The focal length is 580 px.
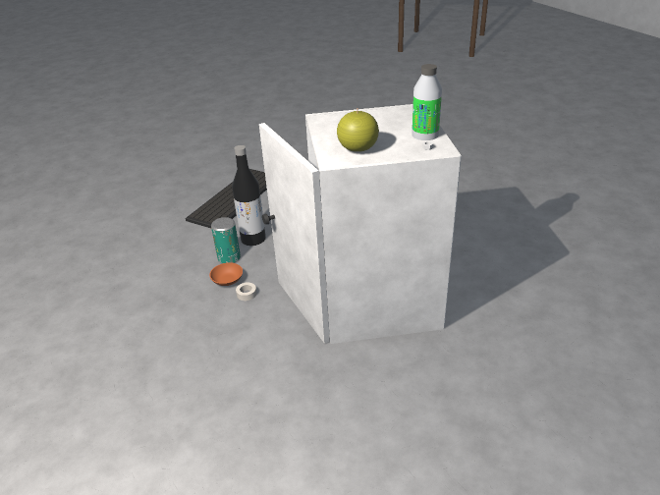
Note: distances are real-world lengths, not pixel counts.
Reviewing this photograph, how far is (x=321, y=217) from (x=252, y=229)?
55.1 cm

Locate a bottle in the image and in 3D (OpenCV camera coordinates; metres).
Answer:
(426, 104), at (0.192, -0.283, 1.142)

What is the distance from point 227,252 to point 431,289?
60.4 centimetres

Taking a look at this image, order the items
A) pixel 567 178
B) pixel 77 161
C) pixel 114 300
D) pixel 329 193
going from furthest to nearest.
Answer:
pixel 77 161, pixel 567 178, pixel 114 300, pixel 329 193

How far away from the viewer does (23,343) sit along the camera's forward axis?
142.0cm

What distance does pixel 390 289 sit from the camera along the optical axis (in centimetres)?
129.7

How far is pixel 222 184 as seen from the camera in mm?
2022

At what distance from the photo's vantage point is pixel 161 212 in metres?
1.886

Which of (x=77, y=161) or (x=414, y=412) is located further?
(x=77, y=161)

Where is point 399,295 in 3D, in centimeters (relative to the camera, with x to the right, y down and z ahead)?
(15.7, 10.8, 131.0)

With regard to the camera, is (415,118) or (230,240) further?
(230,240)

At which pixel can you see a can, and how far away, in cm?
(226, 240), 158.9 cm

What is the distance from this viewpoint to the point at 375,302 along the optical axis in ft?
4.308

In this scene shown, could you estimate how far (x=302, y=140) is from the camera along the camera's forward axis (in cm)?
227.5

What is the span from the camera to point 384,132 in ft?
4.034

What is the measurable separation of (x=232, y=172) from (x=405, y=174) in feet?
3.576

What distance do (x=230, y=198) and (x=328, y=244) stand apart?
0.789m

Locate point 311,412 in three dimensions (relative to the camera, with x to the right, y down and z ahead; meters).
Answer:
(-0.038, 0.345, 1.213)

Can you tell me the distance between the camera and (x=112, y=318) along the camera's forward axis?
1.478 metres
